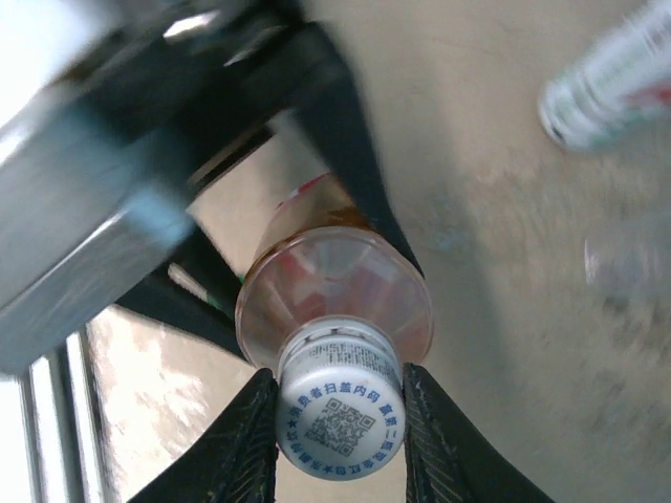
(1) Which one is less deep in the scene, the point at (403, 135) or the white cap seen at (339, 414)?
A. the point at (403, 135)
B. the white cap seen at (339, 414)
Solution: B. the white cap seen at (339, 414)
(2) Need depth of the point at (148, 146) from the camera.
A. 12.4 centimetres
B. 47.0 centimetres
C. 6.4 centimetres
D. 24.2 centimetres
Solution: C. 6.4 centimetres
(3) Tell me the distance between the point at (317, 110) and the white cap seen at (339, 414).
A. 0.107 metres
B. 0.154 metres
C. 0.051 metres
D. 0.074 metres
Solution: D. 0.074 metres
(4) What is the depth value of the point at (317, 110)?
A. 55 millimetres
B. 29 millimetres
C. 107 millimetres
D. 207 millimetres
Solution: C. 107 millimetres
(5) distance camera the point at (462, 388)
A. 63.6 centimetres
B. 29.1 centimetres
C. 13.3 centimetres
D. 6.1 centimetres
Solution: B. 29.1 centimetres
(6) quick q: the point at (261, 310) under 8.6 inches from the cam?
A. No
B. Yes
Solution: B. Yes
